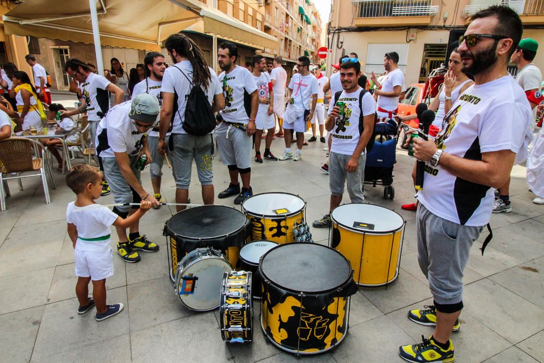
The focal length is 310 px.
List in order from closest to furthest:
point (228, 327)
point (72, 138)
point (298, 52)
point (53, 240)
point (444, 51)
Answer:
point (228, 327), point (53, 240), point (72, 138), point (444, 51), point (298, 52)

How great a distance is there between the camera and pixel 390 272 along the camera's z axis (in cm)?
271

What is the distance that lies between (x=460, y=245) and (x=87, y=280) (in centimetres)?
255

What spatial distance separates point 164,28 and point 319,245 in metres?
9.10

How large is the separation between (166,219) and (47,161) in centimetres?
272

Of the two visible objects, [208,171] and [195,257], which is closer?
[195,257]

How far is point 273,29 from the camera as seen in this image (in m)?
33.9

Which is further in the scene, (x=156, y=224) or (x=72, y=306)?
(x=156, y=224)

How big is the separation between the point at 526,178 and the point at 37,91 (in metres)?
11.5

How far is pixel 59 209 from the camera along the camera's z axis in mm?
4250

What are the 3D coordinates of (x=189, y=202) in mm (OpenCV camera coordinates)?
(-1141, 284, 4270)

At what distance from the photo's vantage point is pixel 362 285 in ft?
8.84

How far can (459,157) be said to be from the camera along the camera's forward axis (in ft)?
5.31

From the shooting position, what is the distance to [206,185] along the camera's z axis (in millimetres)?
3691

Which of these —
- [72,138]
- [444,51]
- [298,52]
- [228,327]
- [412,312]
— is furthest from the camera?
[298,52]

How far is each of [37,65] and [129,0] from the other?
426cm

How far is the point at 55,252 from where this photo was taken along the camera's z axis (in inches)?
128

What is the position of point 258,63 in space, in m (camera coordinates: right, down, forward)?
(-0.28, -2.48, 6.54)

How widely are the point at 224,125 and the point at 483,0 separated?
1836cm

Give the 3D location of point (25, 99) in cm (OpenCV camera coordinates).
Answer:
(-442, -146, 557)

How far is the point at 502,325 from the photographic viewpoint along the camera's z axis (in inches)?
92.7

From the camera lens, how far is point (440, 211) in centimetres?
176

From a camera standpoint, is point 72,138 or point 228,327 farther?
point 72,138
